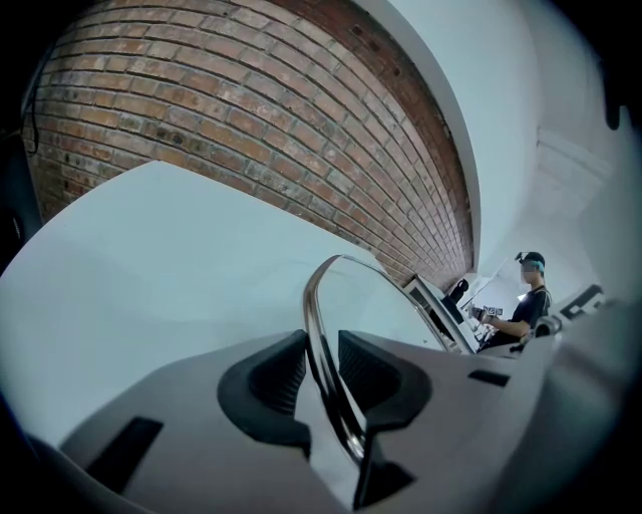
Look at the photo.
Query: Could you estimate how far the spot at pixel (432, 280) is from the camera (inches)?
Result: 65.1 in
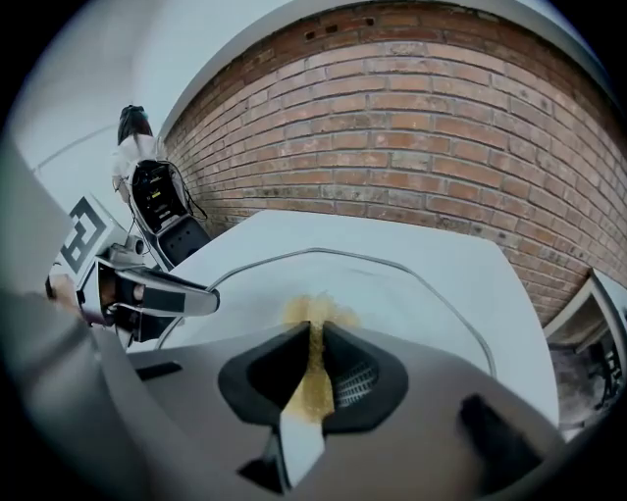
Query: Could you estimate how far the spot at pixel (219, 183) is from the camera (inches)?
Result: 34.2 in
